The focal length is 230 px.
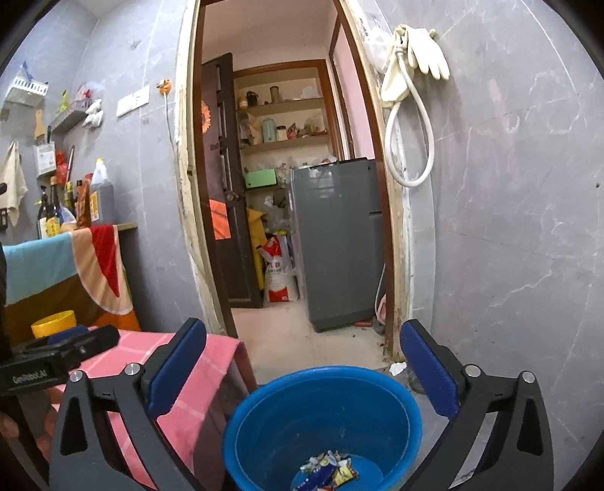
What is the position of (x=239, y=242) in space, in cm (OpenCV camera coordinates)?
(-42.2, -2.3, 154.3)

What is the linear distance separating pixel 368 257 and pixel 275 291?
79.0cm

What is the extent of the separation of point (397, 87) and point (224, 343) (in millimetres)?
765

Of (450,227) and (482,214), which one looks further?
(450,227)

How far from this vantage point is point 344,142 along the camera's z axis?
1770 millimetres

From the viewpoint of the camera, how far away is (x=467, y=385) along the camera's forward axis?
56 mm

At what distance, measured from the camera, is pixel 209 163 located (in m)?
1.451

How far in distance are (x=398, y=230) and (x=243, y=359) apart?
0.632 meters

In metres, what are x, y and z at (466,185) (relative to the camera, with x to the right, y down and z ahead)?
(0.448, -0.166, 0.504)

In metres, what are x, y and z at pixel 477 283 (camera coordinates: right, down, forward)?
(0.483, 0.099, 0.500)

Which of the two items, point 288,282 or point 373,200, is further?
point 288,282

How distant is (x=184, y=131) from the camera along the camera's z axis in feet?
2.176

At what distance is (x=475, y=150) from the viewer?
433 millimetres

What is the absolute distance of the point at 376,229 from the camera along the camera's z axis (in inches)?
44.05

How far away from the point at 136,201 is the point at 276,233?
1143mm

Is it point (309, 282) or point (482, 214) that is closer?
point (482, 214)

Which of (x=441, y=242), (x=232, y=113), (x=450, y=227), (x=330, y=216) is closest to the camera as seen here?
(x=450, y=227)

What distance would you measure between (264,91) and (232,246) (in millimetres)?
1486

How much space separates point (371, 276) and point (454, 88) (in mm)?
937

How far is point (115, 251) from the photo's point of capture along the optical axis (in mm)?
554

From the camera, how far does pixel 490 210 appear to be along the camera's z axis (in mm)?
425

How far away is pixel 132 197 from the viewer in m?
0.678

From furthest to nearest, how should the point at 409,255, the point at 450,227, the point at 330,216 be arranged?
the point at 330,216, the point at 409,255, the point at 450,227
